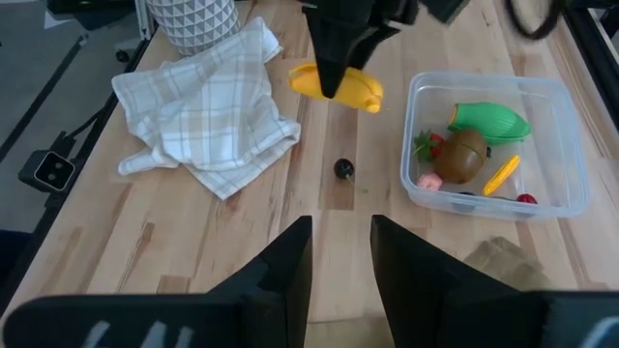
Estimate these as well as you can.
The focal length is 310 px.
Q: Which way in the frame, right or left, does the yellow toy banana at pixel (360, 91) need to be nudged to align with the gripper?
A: Left
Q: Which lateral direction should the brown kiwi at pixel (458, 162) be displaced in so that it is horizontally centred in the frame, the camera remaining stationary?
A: Left
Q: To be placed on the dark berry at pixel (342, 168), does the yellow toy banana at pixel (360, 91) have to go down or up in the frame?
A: Down
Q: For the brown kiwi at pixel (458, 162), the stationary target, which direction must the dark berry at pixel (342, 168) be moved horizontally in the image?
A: Right
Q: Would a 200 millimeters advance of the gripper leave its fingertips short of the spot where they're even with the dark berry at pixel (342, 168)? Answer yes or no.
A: Yes
